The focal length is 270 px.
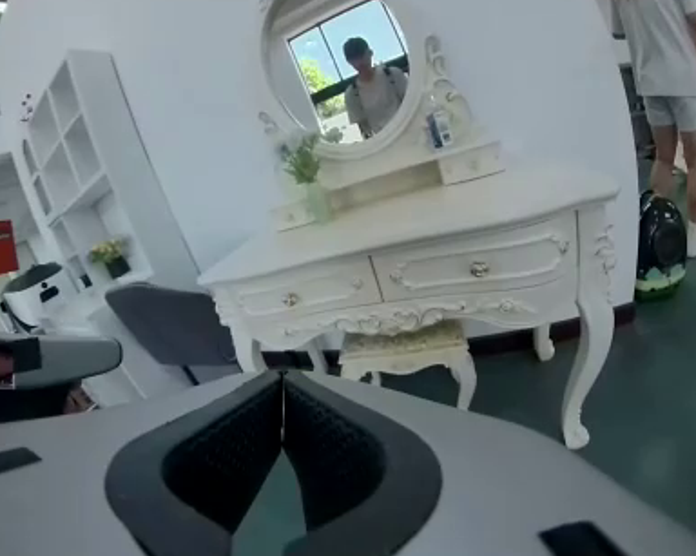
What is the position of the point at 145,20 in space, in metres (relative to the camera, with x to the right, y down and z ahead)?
(-0.823, -1.094, 0.651)

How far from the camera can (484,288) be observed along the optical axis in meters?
0.53

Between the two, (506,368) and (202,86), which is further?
(506,368)

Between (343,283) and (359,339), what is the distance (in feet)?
0.88

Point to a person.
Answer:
[667,24]

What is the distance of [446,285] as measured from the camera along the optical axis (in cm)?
54.8

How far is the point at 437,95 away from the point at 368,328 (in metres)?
0.67

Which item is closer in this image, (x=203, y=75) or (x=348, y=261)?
(x=348, y=261)

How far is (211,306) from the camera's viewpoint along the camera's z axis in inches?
30.58

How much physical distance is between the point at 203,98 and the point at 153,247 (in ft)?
2.23

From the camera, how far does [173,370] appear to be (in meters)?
1.03

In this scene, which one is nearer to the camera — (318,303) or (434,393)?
(318,303)

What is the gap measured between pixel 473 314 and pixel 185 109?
1.20m

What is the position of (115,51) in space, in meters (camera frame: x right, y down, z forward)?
(-1.076, -1.068, 0.731)

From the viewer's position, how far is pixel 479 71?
632 millimetres

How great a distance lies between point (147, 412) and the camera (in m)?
0.07

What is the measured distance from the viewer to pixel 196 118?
850mm

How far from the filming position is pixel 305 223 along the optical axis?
0.84 m
